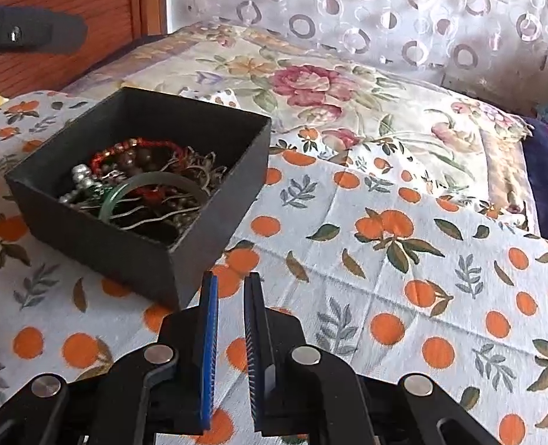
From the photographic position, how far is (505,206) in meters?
0.732

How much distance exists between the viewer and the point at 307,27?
1.849m

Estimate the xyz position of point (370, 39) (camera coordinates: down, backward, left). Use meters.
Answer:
(-0.992, -1.770, -0.561)

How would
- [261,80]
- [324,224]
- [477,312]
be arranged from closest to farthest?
[477,312]
[324,224]
[261,80]

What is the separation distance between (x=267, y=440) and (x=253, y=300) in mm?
90

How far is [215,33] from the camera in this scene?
1.227 metres

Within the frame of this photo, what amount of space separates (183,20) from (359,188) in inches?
88.49

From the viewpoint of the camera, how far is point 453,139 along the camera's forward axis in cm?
90.5

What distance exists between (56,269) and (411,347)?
21.8 centimetres

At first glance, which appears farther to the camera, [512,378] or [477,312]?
[477,312]

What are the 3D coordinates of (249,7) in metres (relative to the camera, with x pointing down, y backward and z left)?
(-1.258, -1.865, 0.115)

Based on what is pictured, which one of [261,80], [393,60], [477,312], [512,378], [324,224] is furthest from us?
[393,60]

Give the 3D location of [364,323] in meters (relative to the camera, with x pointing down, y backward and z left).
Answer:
(0.057, -0.197, -0.052)

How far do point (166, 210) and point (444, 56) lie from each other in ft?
6.507

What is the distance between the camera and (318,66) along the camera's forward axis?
1.163 meters

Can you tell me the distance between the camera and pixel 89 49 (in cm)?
97.8

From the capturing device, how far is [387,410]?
0.072 metres

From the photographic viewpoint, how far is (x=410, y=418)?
63 millimetres

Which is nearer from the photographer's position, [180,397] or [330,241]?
[180,397]

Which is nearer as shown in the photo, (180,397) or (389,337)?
(180,397)

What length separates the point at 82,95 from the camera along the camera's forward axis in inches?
29.32

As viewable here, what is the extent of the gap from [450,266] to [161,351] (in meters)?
0.213

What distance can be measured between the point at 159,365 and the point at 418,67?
209.7cm
